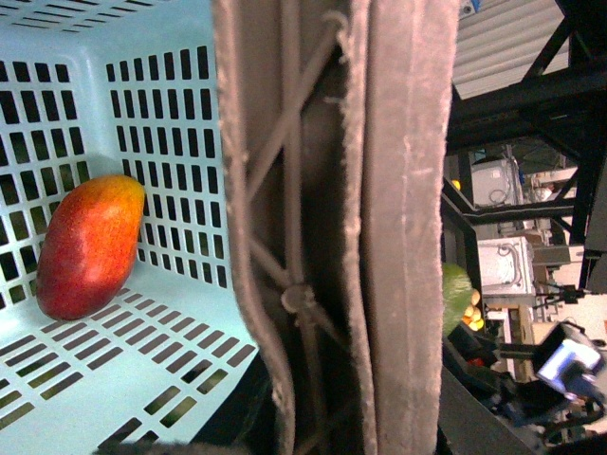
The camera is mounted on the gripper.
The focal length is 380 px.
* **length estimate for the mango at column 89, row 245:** 4.6 inches
